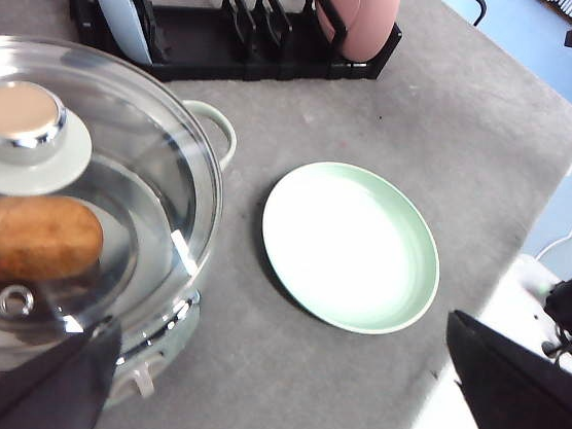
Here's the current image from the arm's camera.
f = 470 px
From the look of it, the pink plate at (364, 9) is 56.3 centimetres from the camera.
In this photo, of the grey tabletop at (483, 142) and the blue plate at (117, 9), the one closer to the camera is the blue plate.
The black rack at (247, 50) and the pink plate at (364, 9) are 15.2 centimetres apart.
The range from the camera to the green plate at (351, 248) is 52.1 centimetres.
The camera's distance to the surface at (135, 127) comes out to 38.8 centimetres.
